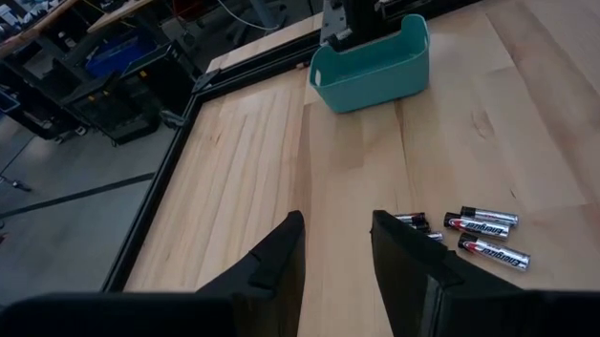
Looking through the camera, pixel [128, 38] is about 293.9 cm away.
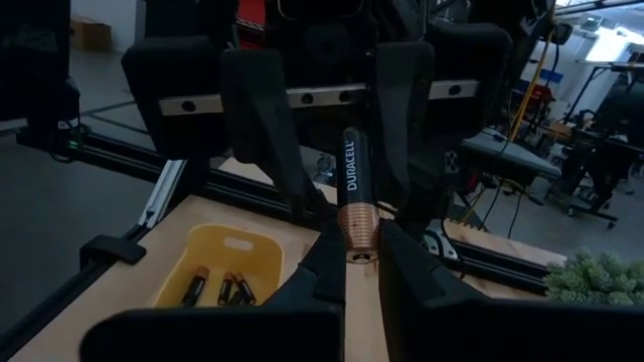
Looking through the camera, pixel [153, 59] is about 14.5 cm away.
